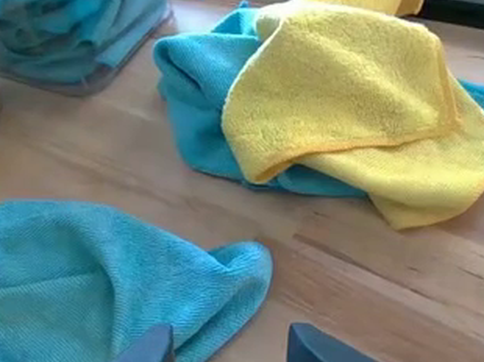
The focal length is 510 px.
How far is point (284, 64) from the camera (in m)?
0.309
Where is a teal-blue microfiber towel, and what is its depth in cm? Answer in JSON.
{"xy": [52, 278], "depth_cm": 32.6}
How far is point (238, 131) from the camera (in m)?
0.319
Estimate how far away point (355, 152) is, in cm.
30.6
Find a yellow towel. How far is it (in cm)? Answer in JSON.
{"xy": [347, 103], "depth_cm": 31.0}
